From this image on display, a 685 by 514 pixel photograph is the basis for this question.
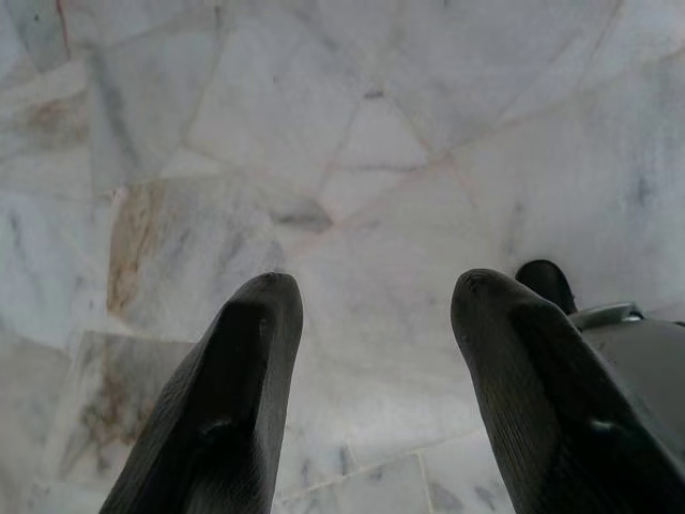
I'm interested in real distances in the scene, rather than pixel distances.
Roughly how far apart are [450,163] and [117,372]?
0.772 meters

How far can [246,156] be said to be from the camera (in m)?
0.822

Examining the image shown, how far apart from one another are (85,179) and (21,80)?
1.088 feet

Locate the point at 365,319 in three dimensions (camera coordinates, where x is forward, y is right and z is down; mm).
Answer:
(723, 32, 103)

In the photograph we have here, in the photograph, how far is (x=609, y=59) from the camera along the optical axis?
0.630 m

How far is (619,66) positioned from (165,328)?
0.890 m

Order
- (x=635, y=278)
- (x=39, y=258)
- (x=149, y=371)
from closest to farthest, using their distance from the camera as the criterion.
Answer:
(x=635, y=278) → (x=149, y=371) → (x=39, y=258)

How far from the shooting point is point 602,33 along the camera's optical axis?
2.084 ft

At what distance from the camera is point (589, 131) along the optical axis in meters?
0.631

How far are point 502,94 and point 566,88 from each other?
0.090 metres

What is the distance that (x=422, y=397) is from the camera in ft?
2.256

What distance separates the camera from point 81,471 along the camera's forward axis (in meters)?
0.913

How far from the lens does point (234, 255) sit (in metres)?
0.813

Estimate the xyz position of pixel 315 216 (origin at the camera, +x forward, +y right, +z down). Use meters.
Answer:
(0.762, -0.054, -0.071)

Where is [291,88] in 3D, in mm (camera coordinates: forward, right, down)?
(799, -100, -311)

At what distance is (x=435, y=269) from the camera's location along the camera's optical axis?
0.689m

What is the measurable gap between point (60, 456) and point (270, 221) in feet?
2.303

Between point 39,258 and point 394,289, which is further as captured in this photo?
point 39,258

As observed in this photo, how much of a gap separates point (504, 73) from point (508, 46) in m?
0.043

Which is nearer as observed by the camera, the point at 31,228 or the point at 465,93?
the point at 465,93

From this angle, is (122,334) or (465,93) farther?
(122,334)

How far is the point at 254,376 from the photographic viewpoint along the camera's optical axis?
6.1 cm

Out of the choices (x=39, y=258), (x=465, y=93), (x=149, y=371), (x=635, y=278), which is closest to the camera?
(x=635, y=278)
